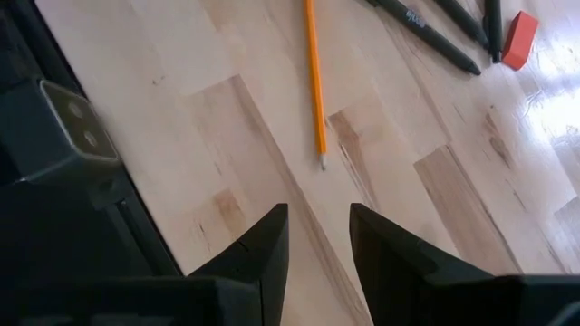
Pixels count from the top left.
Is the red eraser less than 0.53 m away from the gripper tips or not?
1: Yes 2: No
1: Yes

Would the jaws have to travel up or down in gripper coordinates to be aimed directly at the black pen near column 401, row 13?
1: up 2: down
1: up

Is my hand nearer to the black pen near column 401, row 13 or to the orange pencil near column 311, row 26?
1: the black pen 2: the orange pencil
2: the orange pencil

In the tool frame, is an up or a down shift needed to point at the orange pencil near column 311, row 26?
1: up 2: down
1: up

